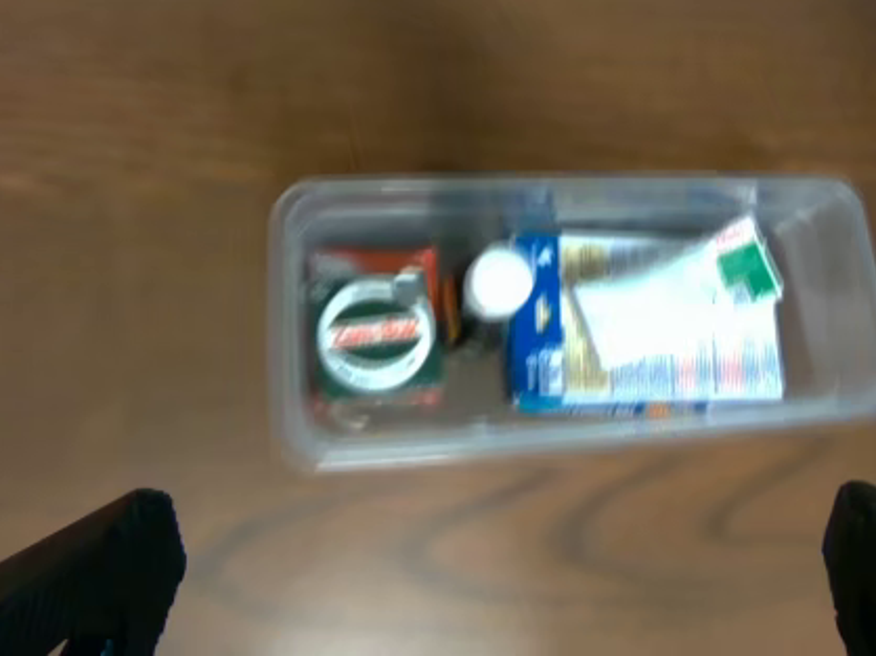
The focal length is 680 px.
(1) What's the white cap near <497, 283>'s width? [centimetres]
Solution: Looks like 3 centimetres.
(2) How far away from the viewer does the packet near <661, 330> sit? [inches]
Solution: The depth is 15 inches.
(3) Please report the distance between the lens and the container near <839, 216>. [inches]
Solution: It's roughly 15 inches from the lens.
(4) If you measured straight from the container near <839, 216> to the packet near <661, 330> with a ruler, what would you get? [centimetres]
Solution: approx 12 centimetres
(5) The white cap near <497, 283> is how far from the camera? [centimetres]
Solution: The depth is 33 centimetres.
